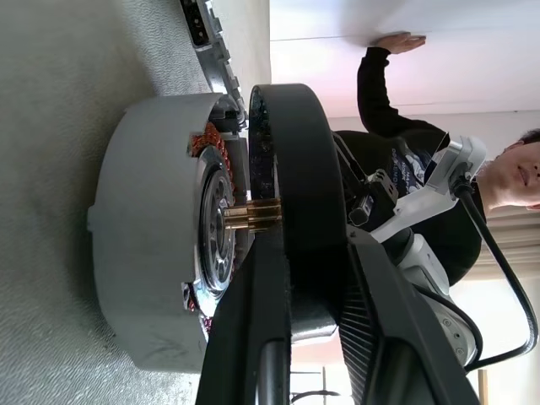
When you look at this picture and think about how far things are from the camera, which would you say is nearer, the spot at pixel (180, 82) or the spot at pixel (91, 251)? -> the spot at pixel (91, 251)
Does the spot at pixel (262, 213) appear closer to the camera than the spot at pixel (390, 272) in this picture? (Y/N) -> N
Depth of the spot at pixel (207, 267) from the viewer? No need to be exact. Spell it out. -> eighty-six millimetres
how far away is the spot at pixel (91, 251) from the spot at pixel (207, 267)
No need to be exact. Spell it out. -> twenty-nine millimetres
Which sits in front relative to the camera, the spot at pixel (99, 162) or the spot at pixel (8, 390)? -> the spot at pixel (8, 390)
